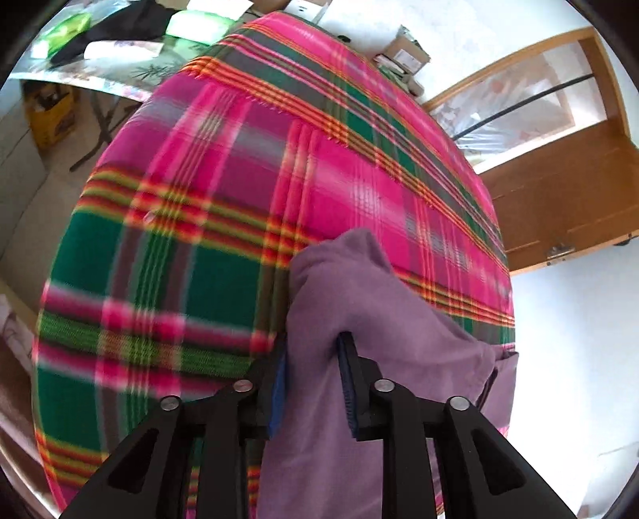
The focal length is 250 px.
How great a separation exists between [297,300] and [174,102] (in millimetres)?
157

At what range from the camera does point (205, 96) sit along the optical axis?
134 mm

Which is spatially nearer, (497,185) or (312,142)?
(312,142)

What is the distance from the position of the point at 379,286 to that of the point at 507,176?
1.951 meters

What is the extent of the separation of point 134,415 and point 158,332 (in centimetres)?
4.4

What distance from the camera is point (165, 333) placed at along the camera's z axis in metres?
0.098

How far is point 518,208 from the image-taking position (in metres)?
1.154

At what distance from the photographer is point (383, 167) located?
24.3 cm

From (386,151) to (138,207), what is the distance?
25.5 cm

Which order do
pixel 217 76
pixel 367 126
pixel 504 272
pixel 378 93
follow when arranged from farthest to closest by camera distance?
1. pixel 504 272
2. pixel 378 93
3. pixel 367 126
4. pixel 217 76

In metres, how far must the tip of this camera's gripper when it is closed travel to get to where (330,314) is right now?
0.019

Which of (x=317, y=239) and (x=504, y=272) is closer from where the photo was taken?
(x=317, y=239)

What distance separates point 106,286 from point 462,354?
0.254 meters

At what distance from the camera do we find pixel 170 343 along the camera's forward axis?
0.099 meters

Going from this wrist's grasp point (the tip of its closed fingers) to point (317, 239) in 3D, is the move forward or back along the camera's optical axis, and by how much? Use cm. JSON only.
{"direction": "forward", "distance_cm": 3.4}

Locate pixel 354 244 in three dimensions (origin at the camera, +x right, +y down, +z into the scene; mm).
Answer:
(23, -19, 159)

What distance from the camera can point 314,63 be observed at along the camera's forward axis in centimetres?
23.0

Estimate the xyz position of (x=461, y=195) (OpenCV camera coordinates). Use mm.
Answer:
(275, -153, 405)

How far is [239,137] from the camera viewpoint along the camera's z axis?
0.476 ft

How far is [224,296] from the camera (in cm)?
12.0

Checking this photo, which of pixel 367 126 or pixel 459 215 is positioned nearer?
pixel 367 126

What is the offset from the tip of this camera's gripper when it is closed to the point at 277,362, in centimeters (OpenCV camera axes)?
(-1.7, 0.1, -3.3)

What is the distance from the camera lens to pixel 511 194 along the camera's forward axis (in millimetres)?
1248

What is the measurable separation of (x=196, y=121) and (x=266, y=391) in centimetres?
16.2

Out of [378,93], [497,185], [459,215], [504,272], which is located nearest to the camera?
[378,93]

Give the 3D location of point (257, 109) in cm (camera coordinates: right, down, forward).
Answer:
(-4.8, -12.9, 15.9)

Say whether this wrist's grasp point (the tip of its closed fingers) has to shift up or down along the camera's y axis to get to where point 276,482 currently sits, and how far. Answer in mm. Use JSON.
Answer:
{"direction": "down", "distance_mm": 80}
